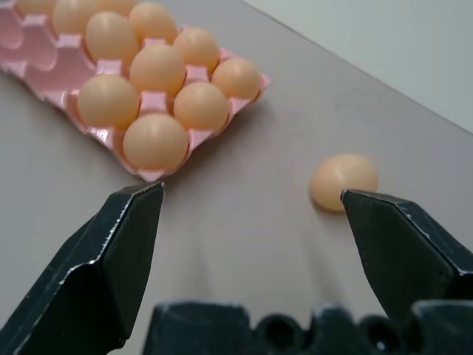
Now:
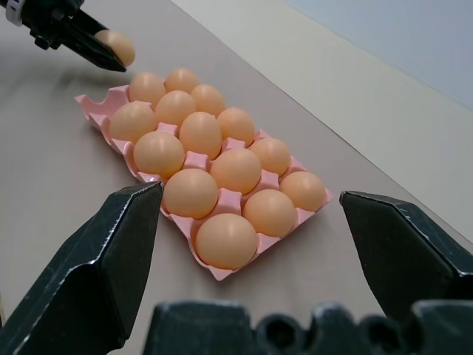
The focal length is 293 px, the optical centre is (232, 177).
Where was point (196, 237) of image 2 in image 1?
[122, 145]
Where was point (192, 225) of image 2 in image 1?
[115, 136]
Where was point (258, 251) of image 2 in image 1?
[191, 148]
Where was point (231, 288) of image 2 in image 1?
[175, 193]
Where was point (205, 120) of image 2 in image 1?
[111, 19]
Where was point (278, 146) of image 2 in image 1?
[202, 37]
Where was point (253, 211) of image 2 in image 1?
[180, 109]
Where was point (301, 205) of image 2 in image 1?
[234, 95]
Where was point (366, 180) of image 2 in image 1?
[309, 63]
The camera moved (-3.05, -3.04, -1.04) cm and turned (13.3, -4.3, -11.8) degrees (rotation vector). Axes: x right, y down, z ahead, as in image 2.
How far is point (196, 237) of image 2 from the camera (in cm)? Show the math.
Match in image 1: (122, 145)
Lens distortion: small
Without the rotation = (122, 145) rotated by (-13.3, 4.3, 11.8) degrees = (149, 194)
Disparity in x = 149 - 196 = -47 px
Pixels from centre = 149 - 232 = -83 px
Depth = (focal length * move right - pixels from centre * move ahead) / disparity = (293 * (-3.05) - (-83) * (-1.04)) / (-47) = (-893.65 - 86.32) / (-47) = -979.97 / (-47) = 20.9 cm
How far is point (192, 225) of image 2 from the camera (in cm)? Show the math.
Match in image 1: (115, 136)
Lens distortion: small
Without the rotation = (115, 136) rotated by (-13.3, 4.3, 11.8) degrees = (145, 184)
Disparity in x = 145 - 192 = -47 px
Pixels from centre = 145 - 232 = -87 px
Depth = (focal length * move right - pixels from centre * move ahead) / disparity = (293 * (-3.05) - (-87) * (-1.04)) / (-47) = (-893.65 - 90.48) / (-47) = -984.13 / (-47) = 20.9 cm
